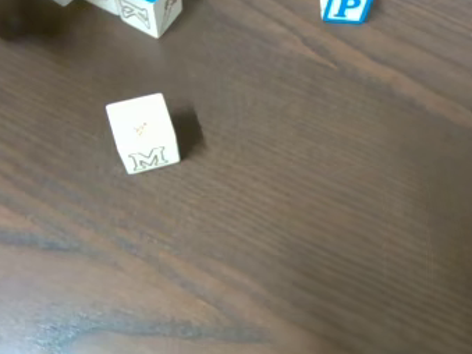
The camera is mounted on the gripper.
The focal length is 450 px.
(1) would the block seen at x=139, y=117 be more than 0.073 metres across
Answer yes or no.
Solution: no
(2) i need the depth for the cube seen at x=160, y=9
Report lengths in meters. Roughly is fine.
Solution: 0.27 metres
